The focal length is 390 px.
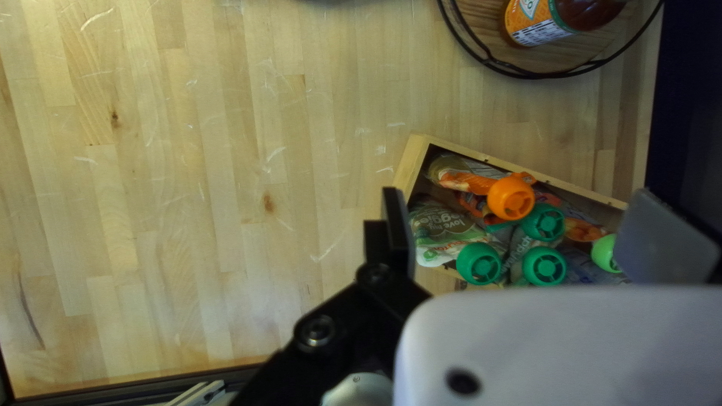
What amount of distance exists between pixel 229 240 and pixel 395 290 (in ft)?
1.196

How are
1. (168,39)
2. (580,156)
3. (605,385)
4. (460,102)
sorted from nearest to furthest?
1. (605,385)
2. (168,39)
3. (460,102)
4. (580,156)

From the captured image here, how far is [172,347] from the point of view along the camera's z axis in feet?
1.503

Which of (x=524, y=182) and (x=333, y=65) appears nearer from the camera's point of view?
(x=524, y=182)

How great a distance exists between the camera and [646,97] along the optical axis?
0.468 metres

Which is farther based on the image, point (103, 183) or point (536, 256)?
point (103, 183)

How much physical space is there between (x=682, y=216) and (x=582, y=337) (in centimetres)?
8.4

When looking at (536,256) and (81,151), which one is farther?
(81,151)

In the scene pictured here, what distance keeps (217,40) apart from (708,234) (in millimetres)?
403

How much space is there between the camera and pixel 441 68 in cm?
42.9

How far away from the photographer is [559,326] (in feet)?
0.262

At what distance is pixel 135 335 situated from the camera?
449mm

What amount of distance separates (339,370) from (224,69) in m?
0.366

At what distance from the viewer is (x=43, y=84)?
38.1cm

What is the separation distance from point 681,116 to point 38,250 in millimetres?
867

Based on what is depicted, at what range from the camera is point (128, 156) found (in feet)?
1.332

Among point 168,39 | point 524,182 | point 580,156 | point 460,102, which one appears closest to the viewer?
point 524,182

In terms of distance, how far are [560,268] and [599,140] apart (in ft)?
0.814

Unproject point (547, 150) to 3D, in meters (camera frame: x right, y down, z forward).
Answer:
(0.230, -0.055, 0.467)

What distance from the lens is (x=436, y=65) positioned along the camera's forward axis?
1.403 ft

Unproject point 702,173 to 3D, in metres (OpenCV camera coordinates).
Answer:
(0.509, -0.034, 0.574)

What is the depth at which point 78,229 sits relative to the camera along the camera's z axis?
0.415 m

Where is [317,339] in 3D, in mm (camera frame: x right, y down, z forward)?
(-9, 36, 100)
